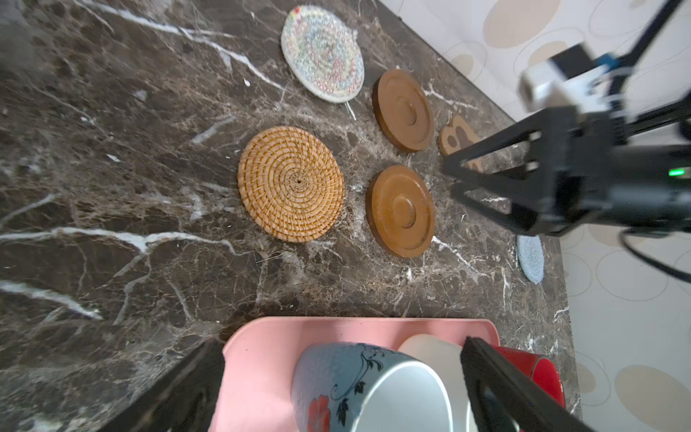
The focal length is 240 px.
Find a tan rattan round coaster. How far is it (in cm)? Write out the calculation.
Pixel: (289, 173)
Endpoints: (247, 145), (334, 222)
Apparent span = √((334 - 247)² + (222 - 145)²) = 116 px
True span ≈ 10.5 cm
Distance from the camera = focal length × true span / apparent span = 240 × 10.5 / 116 = 21.7 cm
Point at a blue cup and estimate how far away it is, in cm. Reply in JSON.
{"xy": [363, 387], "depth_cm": 12.8}
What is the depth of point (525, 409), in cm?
6.4
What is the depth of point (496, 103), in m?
0.570
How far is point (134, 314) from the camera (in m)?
0.160
